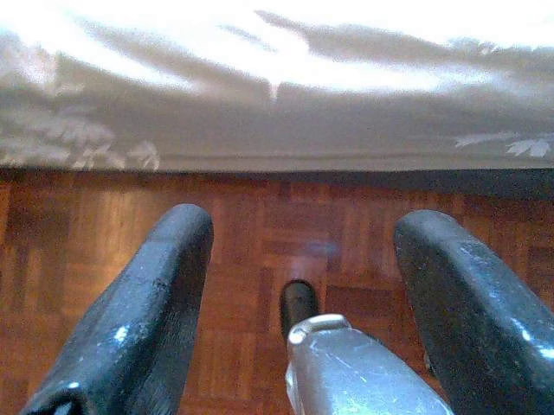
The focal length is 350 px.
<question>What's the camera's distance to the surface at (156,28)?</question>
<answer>Depth: 24.4 cm.</answer>
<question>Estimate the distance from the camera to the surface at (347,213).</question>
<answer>Close to 66.8 cm.</answer>
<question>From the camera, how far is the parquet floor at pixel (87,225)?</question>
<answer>67.2 cm.</answer>
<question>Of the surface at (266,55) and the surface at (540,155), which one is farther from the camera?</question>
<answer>My answer is the surface at (540,155).</answer>
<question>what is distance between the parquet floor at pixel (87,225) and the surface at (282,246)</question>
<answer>I'd say 38.3 cm.</answer>
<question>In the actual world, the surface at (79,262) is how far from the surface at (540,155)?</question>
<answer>Approximately 76.2 cm.</answer>
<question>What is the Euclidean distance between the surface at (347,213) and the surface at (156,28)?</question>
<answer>Looks like 49.8 cm.</answer>
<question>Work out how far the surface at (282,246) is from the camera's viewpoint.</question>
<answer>The depth is 66.6 cm.</answer>
